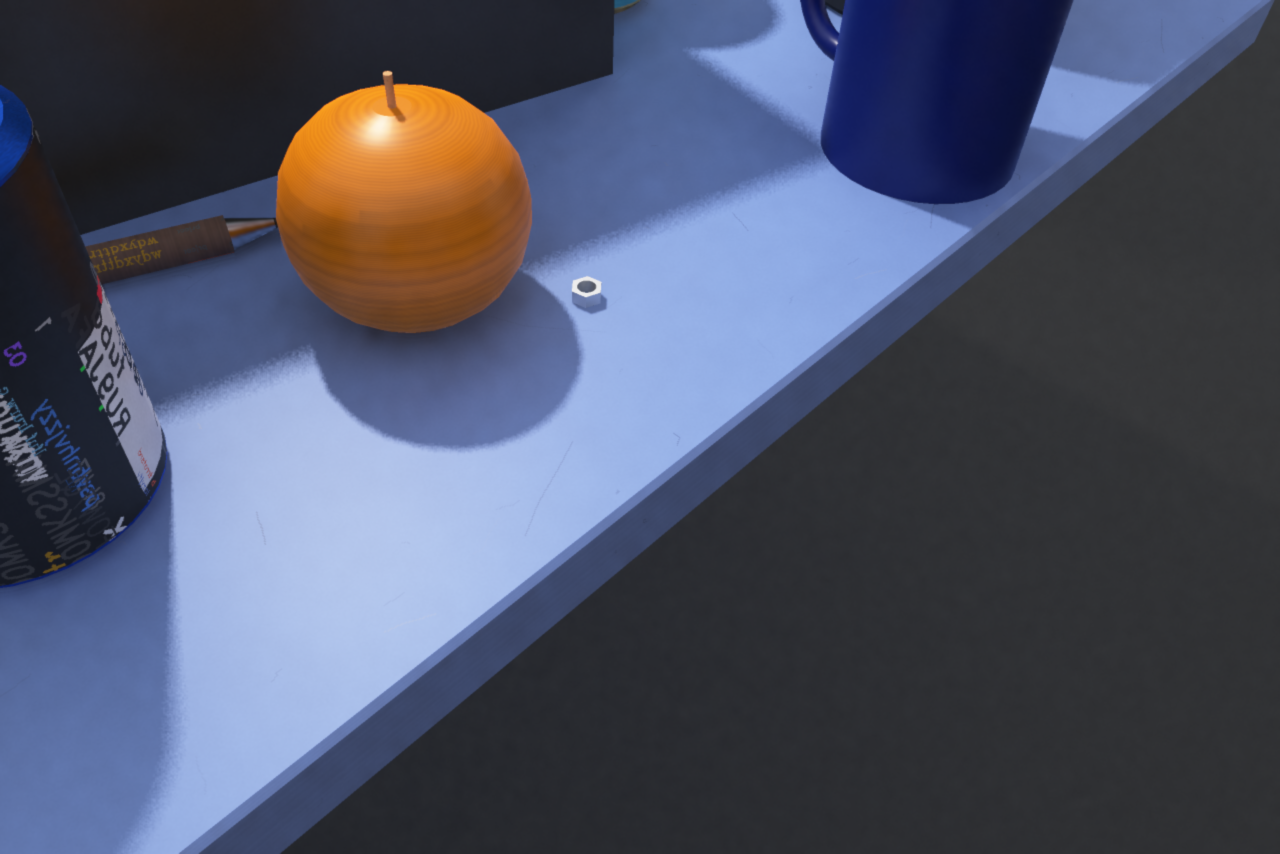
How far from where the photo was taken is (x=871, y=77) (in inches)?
15.13

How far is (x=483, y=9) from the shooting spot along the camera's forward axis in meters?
0.408

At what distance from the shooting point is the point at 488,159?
306mm

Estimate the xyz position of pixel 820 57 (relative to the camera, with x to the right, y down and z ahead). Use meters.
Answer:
(0.083, -0.170, 0.484)

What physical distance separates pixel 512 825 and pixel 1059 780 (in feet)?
1.567

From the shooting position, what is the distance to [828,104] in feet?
1.375

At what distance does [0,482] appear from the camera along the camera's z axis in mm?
243

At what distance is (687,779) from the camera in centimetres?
90.9

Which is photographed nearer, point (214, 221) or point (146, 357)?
point (146, 357)

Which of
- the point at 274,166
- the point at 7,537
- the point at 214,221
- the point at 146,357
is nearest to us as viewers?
the point at 7,537

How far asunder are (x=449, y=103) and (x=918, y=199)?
189mm

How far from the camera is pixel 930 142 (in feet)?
1.272

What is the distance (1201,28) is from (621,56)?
29.2 centimetres

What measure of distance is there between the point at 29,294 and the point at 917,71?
0.288 metres

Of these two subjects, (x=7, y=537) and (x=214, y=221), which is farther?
(x=214, y=221)

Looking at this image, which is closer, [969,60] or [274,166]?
[969,60]

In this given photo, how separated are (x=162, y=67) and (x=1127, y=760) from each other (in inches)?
36.80

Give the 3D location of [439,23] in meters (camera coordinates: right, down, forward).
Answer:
(-0.077, -0.154, 0.401)

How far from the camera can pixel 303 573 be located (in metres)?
0.277

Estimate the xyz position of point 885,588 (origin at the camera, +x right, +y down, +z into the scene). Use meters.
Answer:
(0.247, 0.162, 1.056)

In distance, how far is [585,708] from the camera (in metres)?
0.952

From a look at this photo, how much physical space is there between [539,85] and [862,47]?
0.139m

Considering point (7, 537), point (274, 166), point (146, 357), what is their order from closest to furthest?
point (7, 537)
point (146, 357)
point (274, 166)
